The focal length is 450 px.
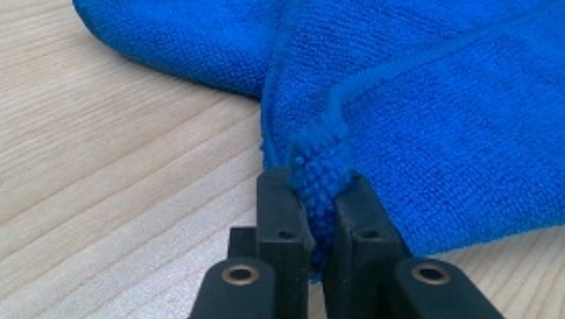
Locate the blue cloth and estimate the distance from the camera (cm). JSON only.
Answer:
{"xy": [485, 85], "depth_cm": 16.8}

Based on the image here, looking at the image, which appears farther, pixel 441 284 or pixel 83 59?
pixel 83 59

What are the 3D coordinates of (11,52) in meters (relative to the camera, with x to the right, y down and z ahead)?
(-0.101, -0.040, 0.163)

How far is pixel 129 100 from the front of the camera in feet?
0.515

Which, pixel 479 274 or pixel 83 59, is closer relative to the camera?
pixel 479 274

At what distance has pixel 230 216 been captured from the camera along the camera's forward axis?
13.7 cm

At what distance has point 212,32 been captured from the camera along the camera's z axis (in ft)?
0.504

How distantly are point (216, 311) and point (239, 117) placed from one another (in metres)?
0.103

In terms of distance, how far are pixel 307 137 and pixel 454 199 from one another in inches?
1.99

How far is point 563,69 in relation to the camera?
0.183 m

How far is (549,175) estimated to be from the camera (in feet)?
0.444

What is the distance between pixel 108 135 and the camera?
0.486 ft

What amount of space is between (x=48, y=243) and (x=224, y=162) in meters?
0.058

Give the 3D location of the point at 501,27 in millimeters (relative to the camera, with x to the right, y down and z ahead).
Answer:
(90, -54, 192)

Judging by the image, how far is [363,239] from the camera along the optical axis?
77 millimetres

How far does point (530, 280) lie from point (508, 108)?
0.060 meters

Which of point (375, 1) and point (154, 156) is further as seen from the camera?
point (375, 1)

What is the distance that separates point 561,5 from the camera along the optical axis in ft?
0.683
